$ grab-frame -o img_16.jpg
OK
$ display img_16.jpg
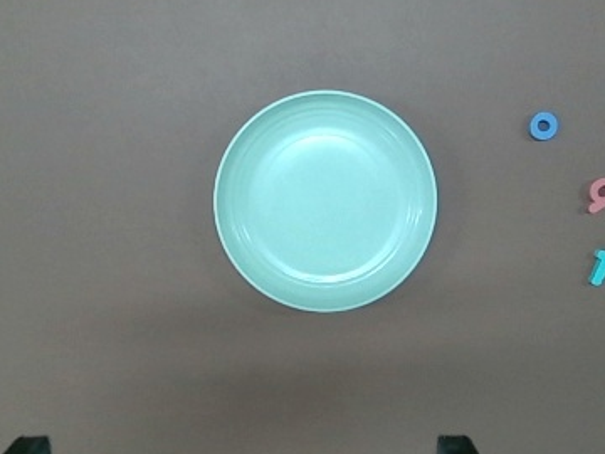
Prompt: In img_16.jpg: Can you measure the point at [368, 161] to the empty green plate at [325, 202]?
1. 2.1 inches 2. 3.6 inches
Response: 1

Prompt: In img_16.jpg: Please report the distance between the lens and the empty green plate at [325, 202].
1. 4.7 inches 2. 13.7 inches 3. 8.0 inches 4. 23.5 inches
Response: 4

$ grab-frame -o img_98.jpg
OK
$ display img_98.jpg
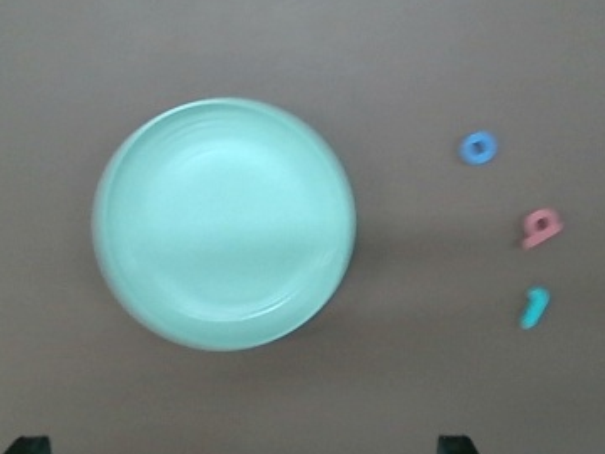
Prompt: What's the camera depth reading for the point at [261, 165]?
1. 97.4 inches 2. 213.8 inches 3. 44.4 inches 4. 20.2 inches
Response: 4

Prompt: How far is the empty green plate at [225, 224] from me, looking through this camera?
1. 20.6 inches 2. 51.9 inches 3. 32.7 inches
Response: 1

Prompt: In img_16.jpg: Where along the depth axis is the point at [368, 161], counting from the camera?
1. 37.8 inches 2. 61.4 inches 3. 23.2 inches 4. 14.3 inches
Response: 3

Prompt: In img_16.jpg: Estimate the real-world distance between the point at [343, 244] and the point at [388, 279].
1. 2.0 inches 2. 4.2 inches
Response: 1

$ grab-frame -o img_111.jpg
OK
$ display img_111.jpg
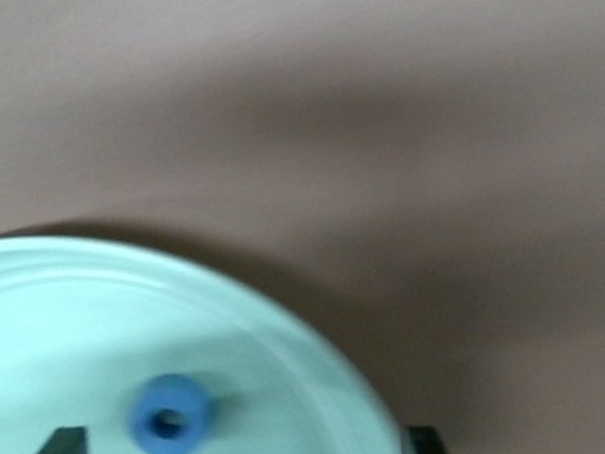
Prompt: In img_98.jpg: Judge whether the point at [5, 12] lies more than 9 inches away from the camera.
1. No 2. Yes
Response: 2

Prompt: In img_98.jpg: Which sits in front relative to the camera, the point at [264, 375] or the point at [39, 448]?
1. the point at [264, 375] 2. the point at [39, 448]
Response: 2

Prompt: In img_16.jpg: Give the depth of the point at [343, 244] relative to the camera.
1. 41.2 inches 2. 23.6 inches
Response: 2

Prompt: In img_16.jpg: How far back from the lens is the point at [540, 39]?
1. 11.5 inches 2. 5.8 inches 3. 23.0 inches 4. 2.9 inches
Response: 3

